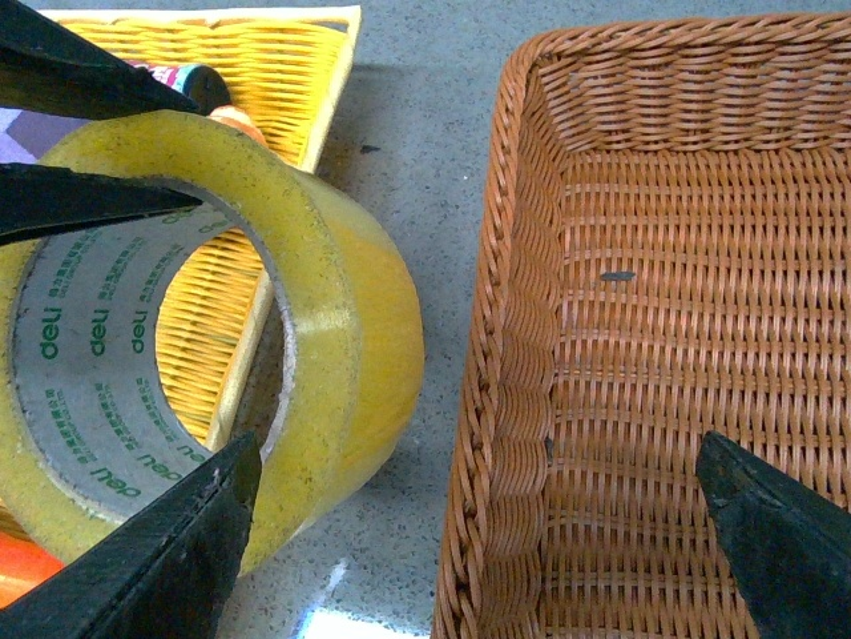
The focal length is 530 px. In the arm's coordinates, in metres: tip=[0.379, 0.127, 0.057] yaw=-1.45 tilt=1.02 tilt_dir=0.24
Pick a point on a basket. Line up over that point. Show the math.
Basket: at (662, 302)
Where the gripper would land: (498, 520)
Offset right in the picture ≈ 0.082 m
Offset up in the picture ≈ 0.104 m
Picture right, in the arm's axes = (cos(yaw), sin(yaw)) = (cos(-1.45), sin(-1.45)) = (0.121, -0.993)
Picture up, in the arm's axes = (-sin(yaw), cos(yaw)) = (0.993, 0.121)
Move = offset right * picture right + offset up * picture up = 0.082 * (0.121, -0.993) + 0.104 * (0.993, 0.121) = (0.113, -0.069) m
Goal = tip + move = (0.379, 0.127) + (0.113, -0.069) = (0.492, 0.058) m
Distance to move = sqrt(0.113^2 + (-0.069)^2) = 0.132 m
Lined up before the move (within 0.02 m)? 0.132 >= 0.02, so no
